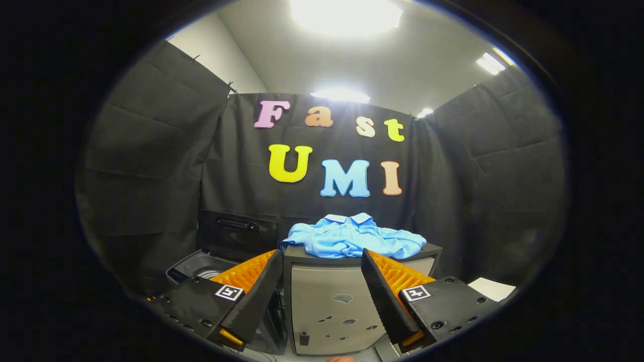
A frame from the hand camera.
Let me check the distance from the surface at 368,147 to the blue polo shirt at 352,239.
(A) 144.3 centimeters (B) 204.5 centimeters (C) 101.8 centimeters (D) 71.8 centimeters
(C)
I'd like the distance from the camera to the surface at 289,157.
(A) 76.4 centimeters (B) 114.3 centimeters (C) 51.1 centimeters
(B)
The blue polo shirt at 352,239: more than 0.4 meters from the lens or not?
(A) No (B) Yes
(A)
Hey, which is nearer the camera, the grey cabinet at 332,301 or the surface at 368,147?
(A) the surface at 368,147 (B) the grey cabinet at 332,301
(B)
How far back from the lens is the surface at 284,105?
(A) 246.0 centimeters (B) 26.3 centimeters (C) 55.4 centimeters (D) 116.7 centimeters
(D)
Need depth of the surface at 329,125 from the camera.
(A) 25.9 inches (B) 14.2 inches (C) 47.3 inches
(C)
